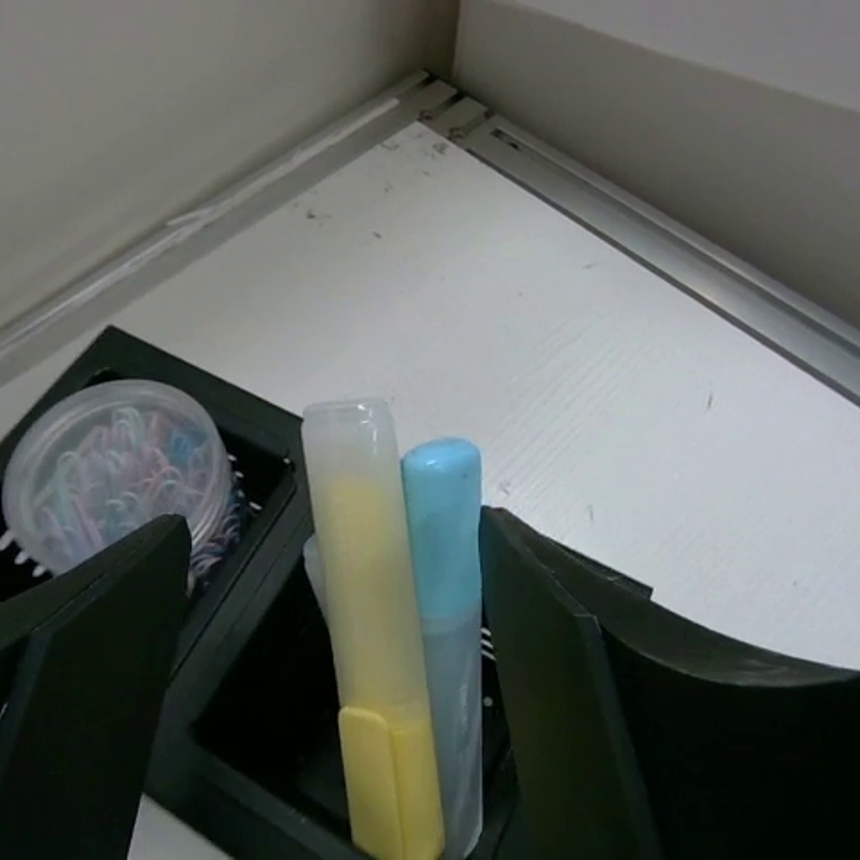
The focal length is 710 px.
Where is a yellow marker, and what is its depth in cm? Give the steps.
Pixel: (348, 438)
Edges: (333, 637), (418, 626)
Apparent span = √((418 - 333)² + (637 - 626)²) = 86 px
Real span ≈ 2.0 cm
Distance = focal length · real span / apparent span = 710 · 2.0 / 86 = 16.5 cm
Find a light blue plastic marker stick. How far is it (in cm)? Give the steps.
Pixel: (439, 470)
Edges: (441, 439), (441, 801)
Apparent span = 801 - 439 = 362 px
Real span ≈ 8.5 cm
Distance = focal length · real span / apparent span = 710 · 8.5 / 362 = 16.7 cm
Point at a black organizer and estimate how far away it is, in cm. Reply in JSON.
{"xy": [244, 756], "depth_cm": 17.4}
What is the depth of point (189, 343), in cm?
39.1
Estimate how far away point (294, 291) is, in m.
0.41
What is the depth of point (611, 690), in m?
0.07
